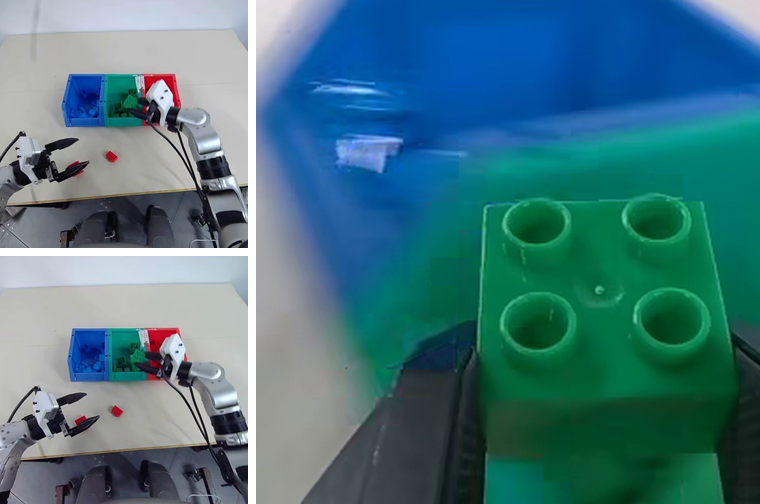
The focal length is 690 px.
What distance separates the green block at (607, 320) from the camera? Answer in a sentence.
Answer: The green block at (607, 320) sits about 8.7 centimetres away.
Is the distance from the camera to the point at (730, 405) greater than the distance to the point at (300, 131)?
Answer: No.
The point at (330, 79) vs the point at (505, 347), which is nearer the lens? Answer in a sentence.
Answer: It looks like the point at (505, 347) is nearer.
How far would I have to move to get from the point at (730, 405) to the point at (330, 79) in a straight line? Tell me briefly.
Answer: Somewhere around 21.5 centimetres.
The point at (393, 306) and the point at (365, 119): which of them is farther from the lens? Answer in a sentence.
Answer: That would be the point at (365, 119).
